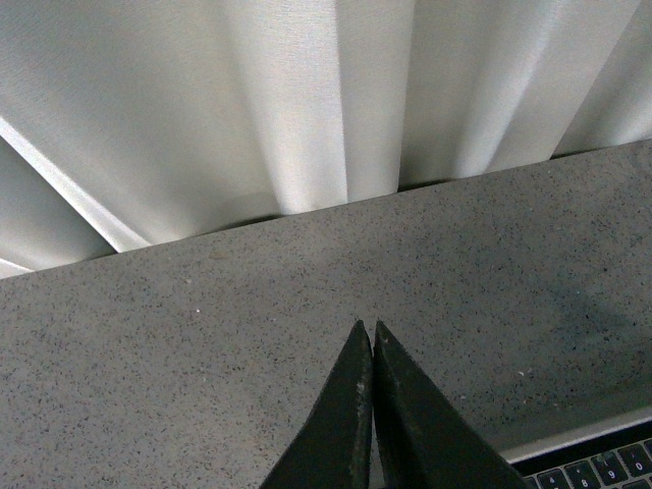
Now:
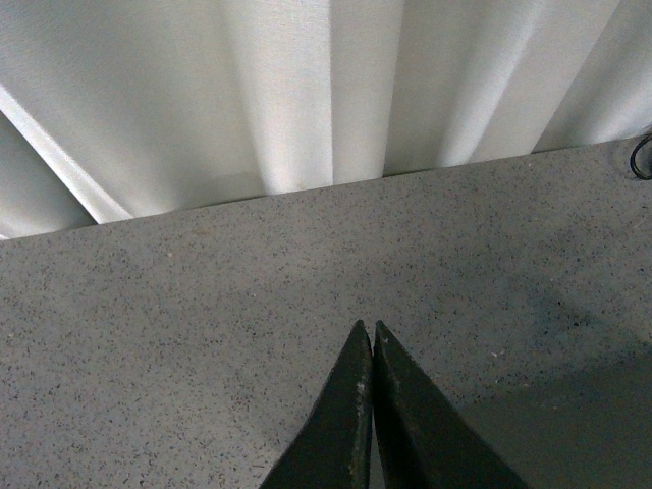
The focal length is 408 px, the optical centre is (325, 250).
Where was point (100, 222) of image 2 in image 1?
[120, 251]
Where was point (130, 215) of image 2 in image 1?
[148, 242]
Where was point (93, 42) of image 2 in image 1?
[104, 84]
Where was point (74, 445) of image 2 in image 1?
[105, 478]
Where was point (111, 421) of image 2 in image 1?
[139, 452]
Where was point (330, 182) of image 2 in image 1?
[345, 199]
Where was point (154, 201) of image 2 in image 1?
[169, 226]
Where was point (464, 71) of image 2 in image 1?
[477, 83]
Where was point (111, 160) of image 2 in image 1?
[127, 194]
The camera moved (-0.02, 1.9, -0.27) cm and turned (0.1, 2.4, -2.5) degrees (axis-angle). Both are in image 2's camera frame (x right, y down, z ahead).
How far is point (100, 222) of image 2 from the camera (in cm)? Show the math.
In image 1: (120, 251)
Lens distortion: small
Corrected for the turn = (120, 251) rotated by (-0.1, -2.4, 2.5) degrees = (98, 242)
Shift in y = 242 - 222 = 20 px
Pixels from centre = 242 - 250 = -8 px
Depth = (focal length · move down - pixels from centre · move ahead) / shift = (408 · 1.9 - (-8) · (-0.27)) / 20 = (775.2 - 2.16) / 20 = 773.04 / 20 = 38.7 cm
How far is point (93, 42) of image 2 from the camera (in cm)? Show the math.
In image 1: (104, 84)
Lens distortion: small
Corrected for the turn = (104, 84) rotated by (-0.1, -2.4, 2.5) degrees = (89, 71)
Shift in y = 71 - 42 = 29 px
Pixels from centre = 71 - 250 = -179 px
Depth = (focal length · move down - pixels from centre · move ahead) / shift = (408 · 1.9 - (-179) · (-0.27)) / 29 = (775.2 - 48.33) / 29 = 726.87 / 29 = 25.1 cm
